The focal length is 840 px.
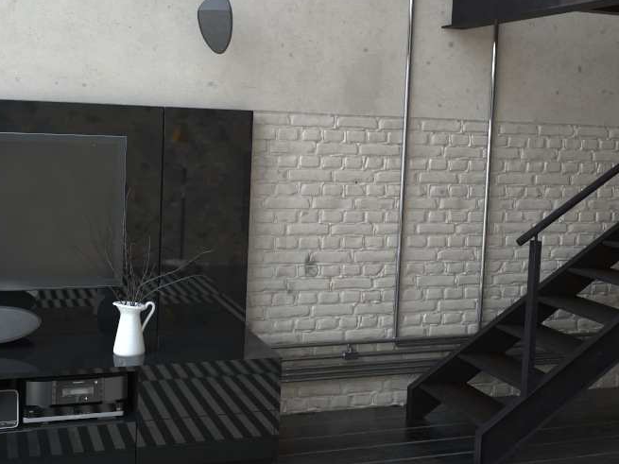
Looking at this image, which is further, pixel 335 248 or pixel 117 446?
pixel 335 248

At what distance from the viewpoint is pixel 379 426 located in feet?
15.6

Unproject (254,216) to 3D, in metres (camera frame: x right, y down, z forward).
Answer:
(-0.30, -0.08, 4.62)

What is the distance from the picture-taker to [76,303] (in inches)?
167

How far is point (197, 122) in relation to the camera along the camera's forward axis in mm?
4333

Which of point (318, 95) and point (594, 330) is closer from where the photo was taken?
point (318, 95)

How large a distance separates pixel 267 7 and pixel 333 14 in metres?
0.39

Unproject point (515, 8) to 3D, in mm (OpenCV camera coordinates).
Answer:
(1068, -1161, 4310)

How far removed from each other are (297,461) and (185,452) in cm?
60

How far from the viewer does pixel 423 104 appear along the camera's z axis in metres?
4.90

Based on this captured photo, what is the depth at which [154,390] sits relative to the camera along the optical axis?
3.82 meters

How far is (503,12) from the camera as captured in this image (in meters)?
4.41

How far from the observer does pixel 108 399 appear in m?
3.80

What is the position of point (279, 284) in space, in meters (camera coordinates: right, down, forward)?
(-0.17, 0.30, 4.73)

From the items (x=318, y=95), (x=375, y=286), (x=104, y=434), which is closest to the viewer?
(x=104, y=434)

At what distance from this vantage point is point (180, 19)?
431 centimetres

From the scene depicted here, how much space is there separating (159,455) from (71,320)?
856 mm

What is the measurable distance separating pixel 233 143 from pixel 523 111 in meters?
1.88

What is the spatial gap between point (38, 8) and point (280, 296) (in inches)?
79.1

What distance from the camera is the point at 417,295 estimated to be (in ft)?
16.6

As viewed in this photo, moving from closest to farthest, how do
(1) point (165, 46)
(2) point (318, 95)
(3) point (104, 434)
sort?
(3) point (104, 434) → (1) point (165, 46) → (2) point (318, 95)

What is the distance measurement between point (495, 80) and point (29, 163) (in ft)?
8.99

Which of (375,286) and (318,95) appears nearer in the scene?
(318,95)
